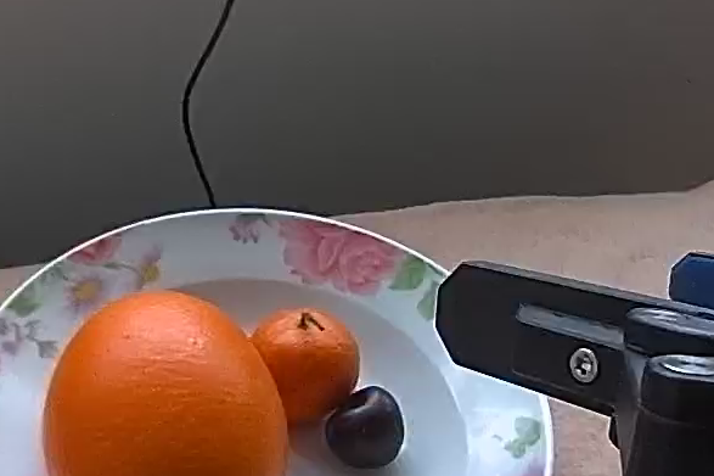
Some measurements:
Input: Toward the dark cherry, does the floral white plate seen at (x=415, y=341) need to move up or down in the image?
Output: down
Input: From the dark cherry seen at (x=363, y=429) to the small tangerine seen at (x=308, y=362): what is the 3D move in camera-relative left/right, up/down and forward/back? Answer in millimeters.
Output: 16 left; 20 up; 3 forward
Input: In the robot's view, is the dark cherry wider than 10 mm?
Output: Yep
